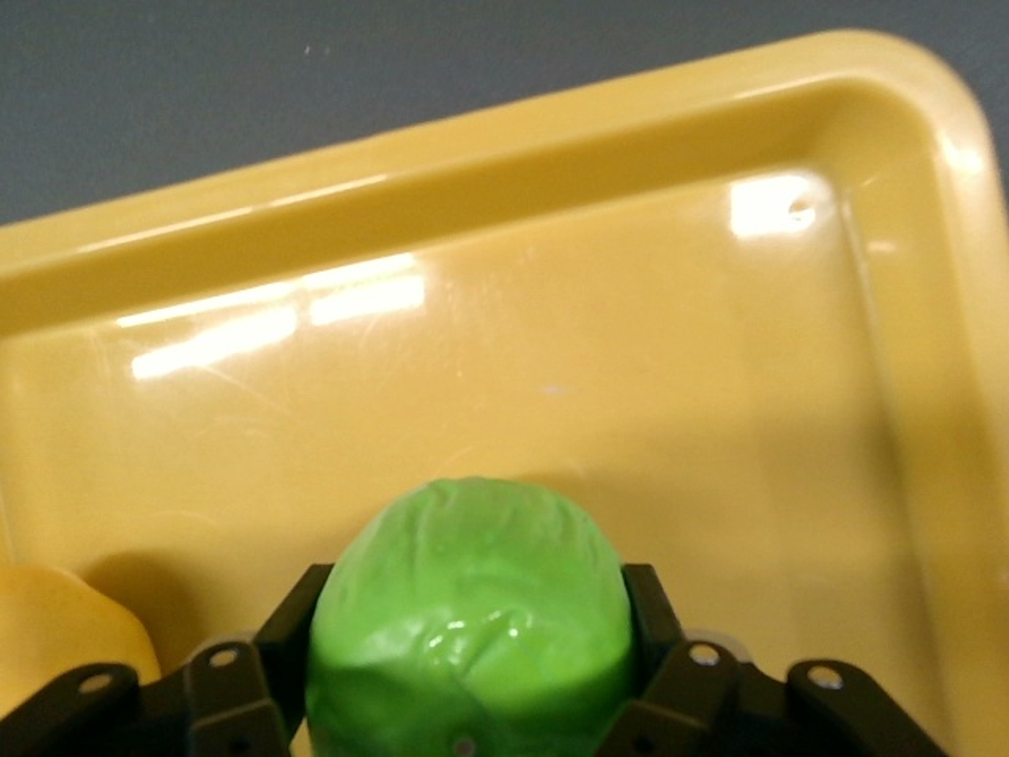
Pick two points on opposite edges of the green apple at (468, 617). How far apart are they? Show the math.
True size ~ 6.3 cm
Edges: (314, 617), (631, 617)
Size in the image = 631 - 314 = 317 px
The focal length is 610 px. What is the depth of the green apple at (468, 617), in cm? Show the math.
Distance from the camera = focal length * true size / size in the image = 610 * 6.3 / 317 = 12.1 cm
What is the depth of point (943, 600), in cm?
18.0
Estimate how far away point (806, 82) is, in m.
0.16
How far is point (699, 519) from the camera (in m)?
0.19
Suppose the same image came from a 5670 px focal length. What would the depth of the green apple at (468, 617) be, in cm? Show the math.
Distance from the camera = focal length * true size / size in the image = 5670 * 6.3 / 317 = 112.7 cm
